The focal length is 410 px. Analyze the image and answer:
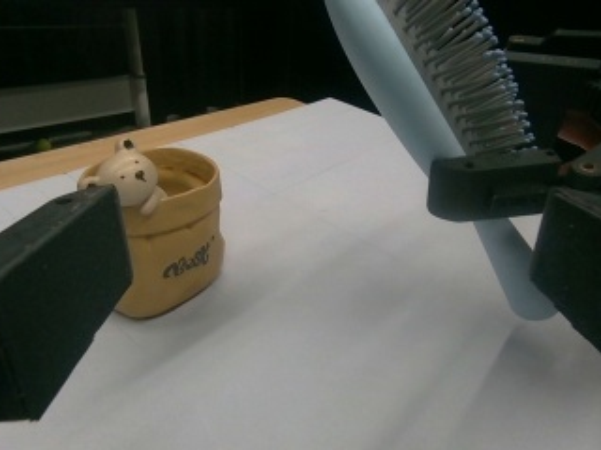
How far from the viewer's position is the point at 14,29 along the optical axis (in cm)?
135.4

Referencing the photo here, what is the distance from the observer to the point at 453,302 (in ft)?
0.922

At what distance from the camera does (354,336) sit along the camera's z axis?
249 millimetres

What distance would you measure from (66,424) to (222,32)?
92.46 inches

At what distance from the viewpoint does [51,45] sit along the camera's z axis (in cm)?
145.1

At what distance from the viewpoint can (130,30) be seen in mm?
1550

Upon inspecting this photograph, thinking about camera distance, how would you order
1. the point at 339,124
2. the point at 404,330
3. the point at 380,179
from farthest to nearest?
the point at 339,124 > the point at 380,179 > the point at 404,330

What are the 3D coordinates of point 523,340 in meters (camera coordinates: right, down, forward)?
(0.144, 0.075, 0.258)

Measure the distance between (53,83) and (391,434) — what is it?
172.1 centimetres

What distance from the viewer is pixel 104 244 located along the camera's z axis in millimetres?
79

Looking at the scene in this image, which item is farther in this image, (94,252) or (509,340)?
(509,340)

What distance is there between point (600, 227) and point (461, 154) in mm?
77

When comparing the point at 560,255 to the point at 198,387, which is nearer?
the point at 560,255

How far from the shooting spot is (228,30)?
223.4 cm

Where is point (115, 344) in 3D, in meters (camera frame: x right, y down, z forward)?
(-0.103, 0.066, 0.229)

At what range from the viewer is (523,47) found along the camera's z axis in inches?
7.76

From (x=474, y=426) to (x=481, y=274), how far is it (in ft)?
0.438
